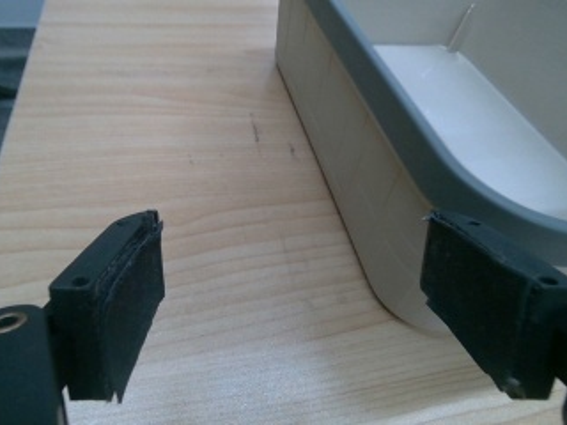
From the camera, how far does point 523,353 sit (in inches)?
2.91

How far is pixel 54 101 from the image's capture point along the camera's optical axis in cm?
24.1

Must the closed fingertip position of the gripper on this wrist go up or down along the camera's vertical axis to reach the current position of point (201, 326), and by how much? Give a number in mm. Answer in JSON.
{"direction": "down", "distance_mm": 42}

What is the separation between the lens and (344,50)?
17.0cm

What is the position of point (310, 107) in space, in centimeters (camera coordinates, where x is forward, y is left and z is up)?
(23.6, -1.6, 6.4)

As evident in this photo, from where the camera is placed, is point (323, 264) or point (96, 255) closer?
point (96, 255)

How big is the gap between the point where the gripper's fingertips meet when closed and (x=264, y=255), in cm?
8.1

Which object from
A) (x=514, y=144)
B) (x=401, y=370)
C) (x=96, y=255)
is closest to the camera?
(x=96, y=255)

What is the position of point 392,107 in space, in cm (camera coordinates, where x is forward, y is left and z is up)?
(13.8, -3.8, 3.7)

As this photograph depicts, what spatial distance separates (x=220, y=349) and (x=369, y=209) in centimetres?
9.0

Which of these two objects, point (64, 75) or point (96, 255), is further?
point (64, 75)

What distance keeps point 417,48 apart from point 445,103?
0.261 ft

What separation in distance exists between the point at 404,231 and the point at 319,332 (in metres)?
0.06

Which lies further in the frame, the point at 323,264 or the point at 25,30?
the point at 25,30

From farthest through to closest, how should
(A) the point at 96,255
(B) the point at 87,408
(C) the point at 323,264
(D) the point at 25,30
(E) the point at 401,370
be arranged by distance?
(D) the point at 25,30 > (C) the point at 323,264 > (E) the point at 401,370 > (B) the point at 87,408 > (A) the point at 96,255

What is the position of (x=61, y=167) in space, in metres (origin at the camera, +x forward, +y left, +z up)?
(0.208, 0.126, 0.026)

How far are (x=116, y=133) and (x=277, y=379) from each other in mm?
172

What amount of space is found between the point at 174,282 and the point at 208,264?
18 mm

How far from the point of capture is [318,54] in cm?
21.3

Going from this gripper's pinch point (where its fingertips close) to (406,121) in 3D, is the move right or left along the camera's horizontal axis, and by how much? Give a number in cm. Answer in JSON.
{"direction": "right", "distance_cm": 4.0}

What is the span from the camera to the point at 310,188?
0.23 metres

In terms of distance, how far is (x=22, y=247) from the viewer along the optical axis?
0.569 feet

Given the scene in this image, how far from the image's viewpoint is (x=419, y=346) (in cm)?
17.6

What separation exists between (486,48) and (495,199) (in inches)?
11.32

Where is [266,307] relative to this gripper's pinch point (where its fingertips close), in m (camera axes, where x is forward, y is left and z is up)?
(0.062, 0.009, -0.036)

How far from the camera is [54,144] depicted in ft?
0.72

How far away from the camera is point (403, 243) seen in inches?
6.00
